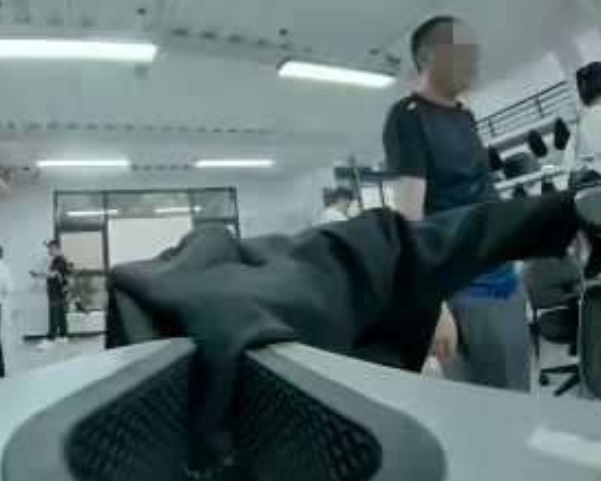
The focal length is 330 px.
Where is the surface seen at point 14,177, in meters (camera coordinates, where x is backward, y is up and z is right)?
(-4.118, 0.853, -4.585)

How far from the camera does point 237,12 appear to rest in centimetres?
209.0

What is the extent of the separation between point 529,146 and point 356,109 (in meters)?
2.312

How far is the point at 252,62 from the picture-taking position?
8.344ft

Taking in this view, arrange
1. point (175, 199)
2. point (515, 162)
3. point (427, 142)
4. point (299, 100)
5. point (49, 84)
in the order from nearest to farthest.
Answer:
point (427, 142) < point (49, 84) < point (515, 162) < point (299, 100) < point (175, 199)

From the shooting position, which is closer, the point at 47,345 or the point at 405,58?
the point at 405,58

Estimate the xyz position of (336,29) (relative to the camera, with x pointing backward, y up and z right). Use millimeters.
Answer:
(-2567, 1786, 387)

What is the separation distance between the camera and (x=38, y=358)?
3.530 m

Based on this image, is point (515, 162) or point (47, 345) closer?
point (515, 162)

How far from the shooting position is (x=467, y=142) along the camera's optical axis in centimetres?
103.7

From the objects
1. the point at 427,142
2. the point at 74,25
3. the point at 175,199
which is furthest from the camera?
the point at 175,199

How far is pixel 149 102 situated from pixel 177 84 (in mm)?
505

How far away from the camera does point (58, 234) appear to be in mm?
4503

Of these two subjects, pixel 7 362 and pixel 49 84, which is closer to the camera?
pixel 49 84

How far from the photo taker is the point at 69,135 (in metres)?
3.339

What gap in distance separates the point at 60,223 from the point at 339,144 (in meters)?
4.758

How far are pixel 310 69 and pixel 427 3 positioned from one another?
1.172m

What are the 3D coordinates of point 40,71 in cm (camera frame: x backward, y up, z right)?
(-214.6, 145.8, -228.2)

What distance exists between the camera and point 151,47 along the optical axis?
5.710 ft

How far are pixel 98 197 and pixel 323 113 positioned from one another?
149.78 inches

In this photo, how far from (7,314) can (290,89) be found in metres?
4.684

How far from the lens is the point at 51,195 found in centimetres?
442.7

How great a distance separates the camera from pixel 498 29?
2865 millimetres
